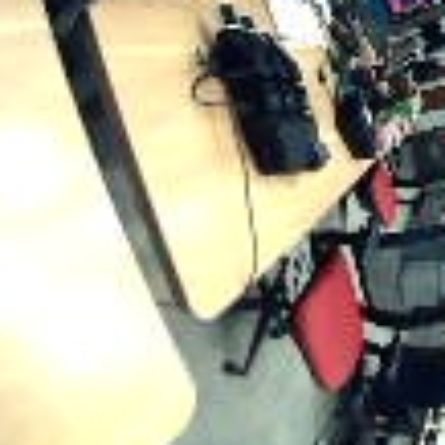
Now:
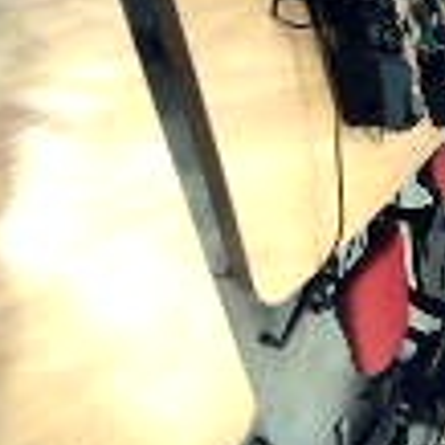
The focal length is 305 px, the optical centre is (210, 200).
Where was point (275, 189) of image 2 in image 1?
[201, 232]
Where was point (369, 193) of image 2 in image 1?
[287, 226]
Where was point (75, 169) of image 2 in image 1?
[61, 232]
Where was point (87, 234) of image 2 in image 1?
[70, 271]
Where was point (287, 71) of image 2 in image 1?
[207, 140]
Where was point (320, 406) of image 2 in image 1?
[294, 429]
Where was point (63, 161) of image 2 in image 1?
[54, 228]
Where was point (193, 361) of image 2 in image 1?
[144, 354]
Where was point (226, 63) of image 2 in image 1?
[157, 141]
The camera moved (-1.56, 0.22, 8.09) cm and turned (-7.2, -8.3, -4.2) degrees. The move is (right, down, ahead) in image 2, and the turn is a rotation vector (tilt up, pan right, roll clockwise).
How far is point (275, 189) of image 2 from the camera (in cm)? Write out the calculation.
Same point in image 1: (201, 232)
Lens distortion: small
Without the rotation = (201, 232) rotated by (7.2, 8.3, 4.2) degrees = (244, 194)
Parallax in x = 244 - 275 = -31 px
Pixels from centre = 244 - 210 = 34 px
Depth = (focal length · move right - pixels from centre · move ahead) / parallax = (305 · (-1.56) - 34 · 8.09) / (-31) = (-475.8 - 275.06) / (-31) = -750.86 / (-31) = 24.2 cm
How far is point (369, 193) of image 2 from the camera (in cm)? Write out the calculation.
Same point in image 1: (287, 226)
Lens distortion: too large to triangulate
Depth ≈ 34.4 cm
